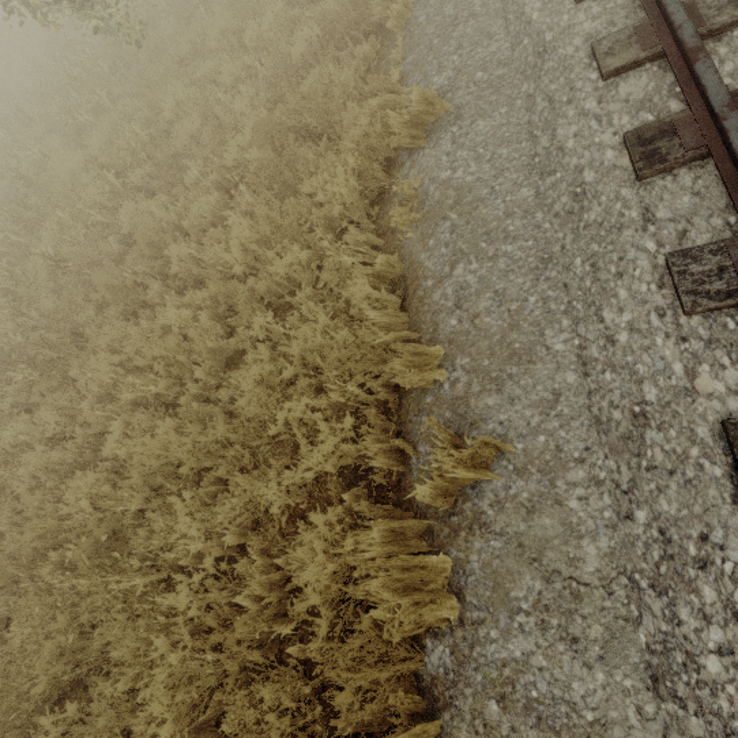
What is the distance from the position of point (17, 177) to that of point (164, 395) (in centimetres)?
739

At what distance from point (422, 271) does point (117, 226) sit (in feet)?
18.5

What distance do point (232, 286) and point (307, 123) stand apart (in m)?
2.44

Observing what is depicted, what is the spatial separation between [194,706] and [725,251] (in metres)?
5.03

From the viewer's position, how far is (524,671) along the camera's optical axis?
2.19 m

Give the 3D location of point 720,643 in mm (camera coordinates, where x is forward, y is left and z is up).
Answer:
(1794, -1557, -1214)

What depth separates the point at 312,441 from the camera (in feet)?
13.5

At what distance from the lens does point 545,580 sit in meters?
2.31

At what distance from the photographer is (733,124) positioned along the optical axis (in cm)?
241

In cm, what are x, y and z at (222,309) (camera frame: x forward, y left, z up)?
(509, 165, 66)

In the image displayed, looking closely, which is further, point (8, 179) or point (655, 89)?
point (8, 179)

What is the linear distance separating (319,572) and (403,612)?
729 millimetres

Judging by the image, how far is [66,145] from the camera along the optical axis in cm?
918

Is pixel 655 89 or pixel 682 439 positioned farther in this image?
pixel 655 89

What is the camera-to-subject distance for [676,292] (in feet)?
7.95

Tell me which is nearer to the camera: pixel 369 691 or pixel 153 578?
pixel 369 691

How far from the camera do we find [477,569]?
254cm

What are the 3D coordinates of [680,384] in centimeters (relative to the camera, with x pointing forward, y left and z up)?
(224, -167, -9)

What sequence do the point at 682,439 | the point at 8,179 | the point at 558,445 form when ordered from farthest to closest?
1. the point at 8,179
2. the point at 558,445
3. the point at 682,439

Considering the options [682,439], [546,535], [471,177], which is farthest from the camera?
[471,177]

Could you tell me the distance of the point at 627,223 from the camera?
273 cm

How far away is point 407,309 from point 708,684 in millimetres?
3071

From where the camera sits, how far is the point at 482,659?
2.35m
